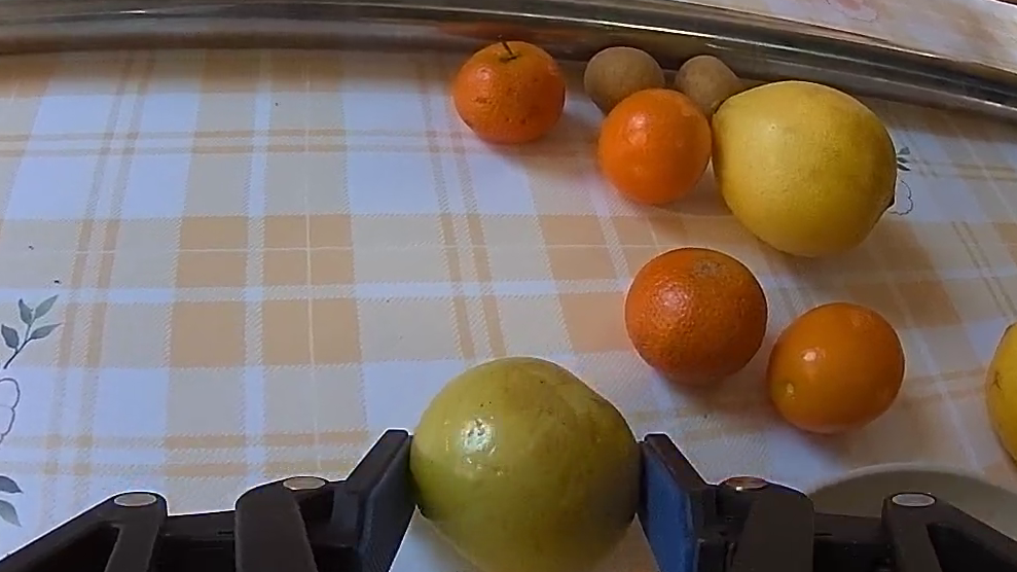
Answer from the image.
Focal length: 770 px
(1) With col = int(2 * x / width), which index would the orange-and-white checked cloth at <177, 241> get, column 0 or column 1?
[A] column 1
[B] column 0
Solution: [B] column 0
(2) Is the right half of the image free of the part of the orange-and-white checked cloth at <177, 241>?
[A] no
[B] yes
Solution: [B] yes
